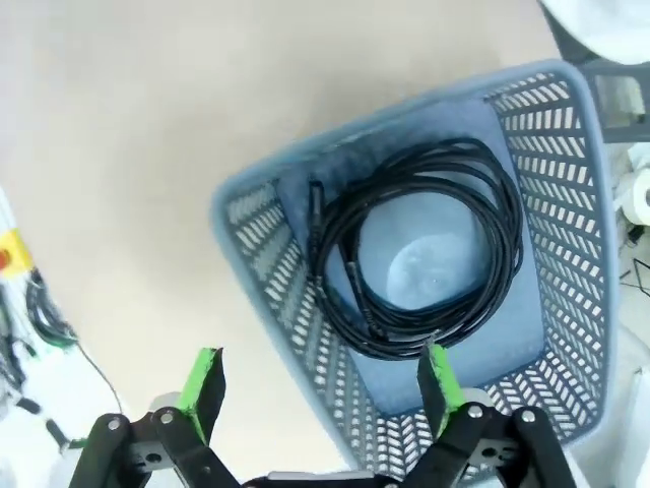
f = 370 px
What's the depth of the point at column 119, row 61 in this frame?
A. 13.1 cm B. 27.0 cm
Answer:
B
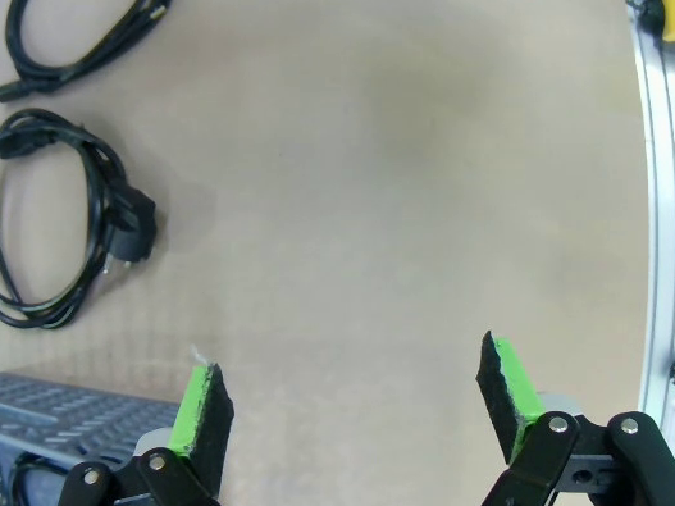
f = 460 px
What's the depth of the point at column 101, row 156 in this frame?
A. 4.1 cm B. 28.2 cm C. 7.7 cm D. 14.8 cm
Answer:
B
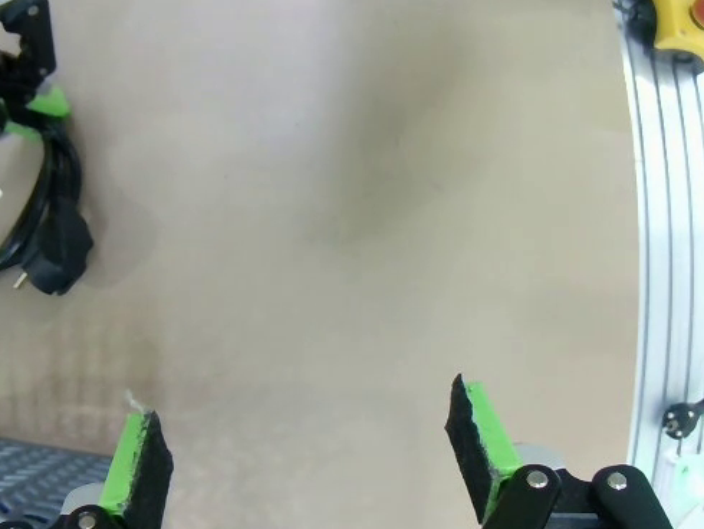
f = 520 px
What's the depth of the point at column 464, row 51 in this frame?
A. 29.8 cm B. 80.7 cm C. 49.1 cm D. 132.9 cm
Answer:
A
